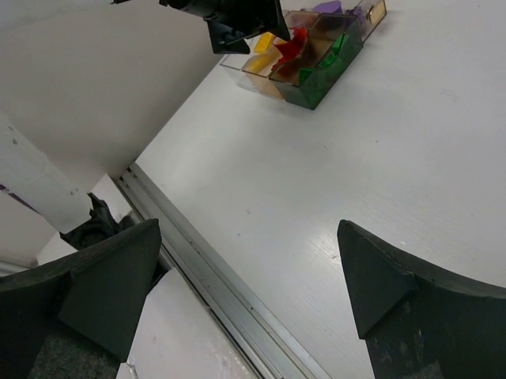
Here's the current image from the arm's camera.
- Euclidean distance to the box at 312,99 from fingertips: 425 mm
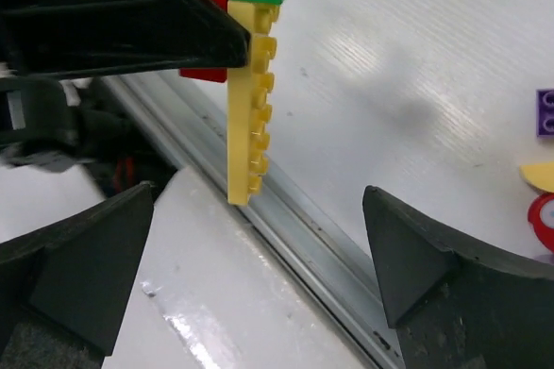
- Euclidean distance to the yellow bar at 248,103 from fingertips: 37 mm
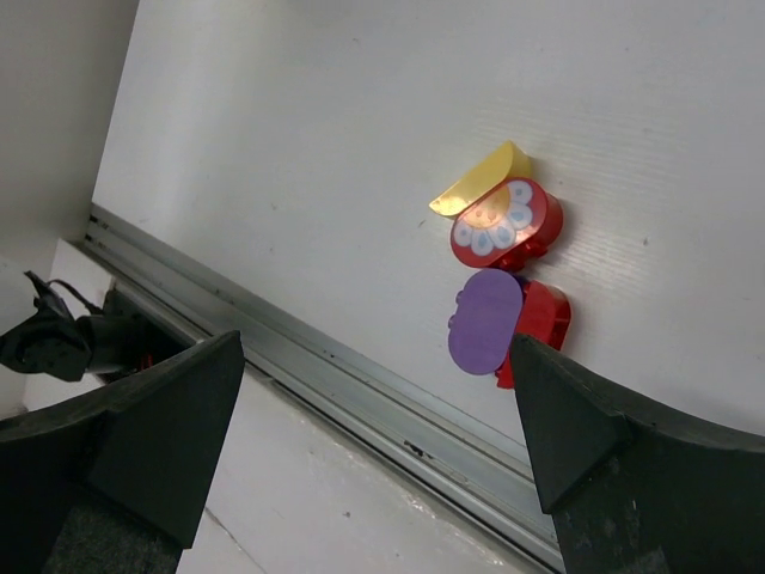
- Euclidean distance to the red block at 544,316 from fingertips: 135 mm
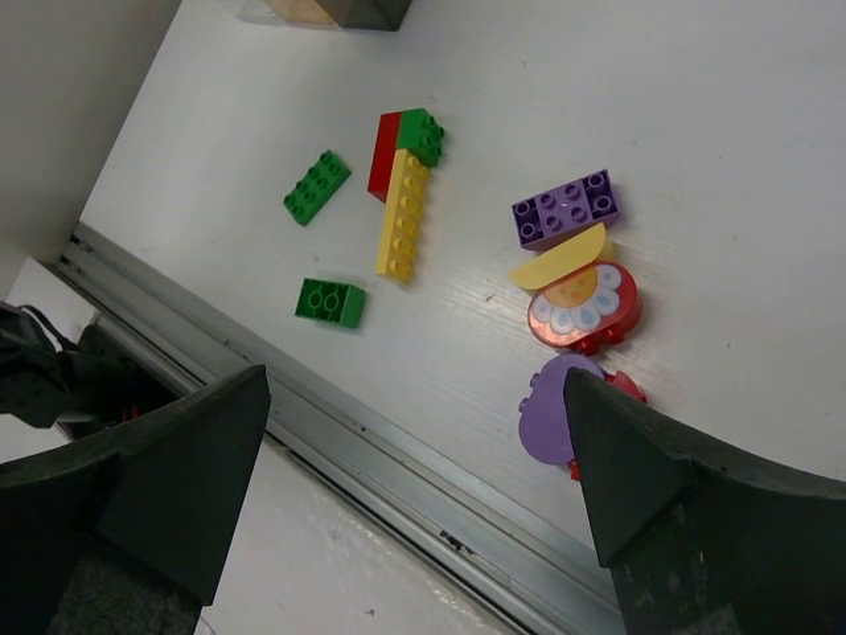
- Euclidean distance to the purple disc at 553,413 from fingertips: 159 mm
